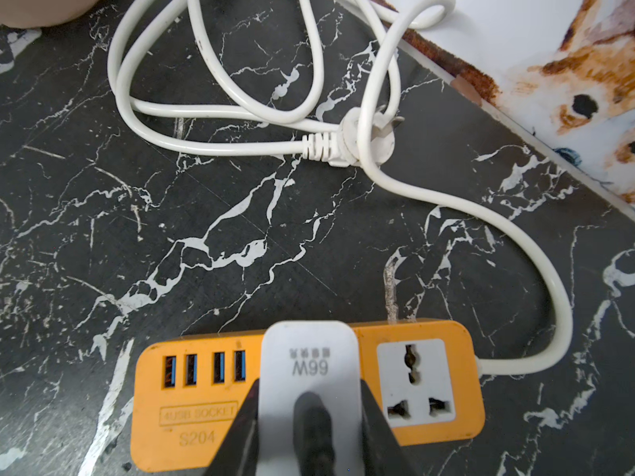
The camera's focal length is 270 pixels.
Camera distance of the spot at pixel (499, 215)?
17.6 centimeters.

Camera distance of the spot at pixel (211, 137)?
17.7 centimeters.

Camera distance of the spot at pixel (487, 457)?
14.8 centimeters.

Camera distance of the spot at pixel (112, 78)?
17.4 centimeters.

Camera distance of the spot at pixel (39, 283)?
14.9 centimeters.

